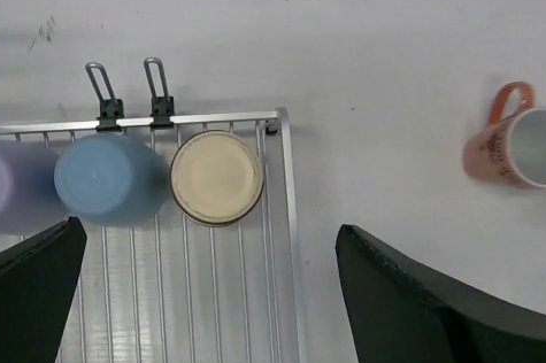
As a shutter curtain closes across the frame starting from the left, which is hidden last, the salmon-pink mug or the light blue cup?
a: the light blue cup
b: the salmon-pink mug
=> b
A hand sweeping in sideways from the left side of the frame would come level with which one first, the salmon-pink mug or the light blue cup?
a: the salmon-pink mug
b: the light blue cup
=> b
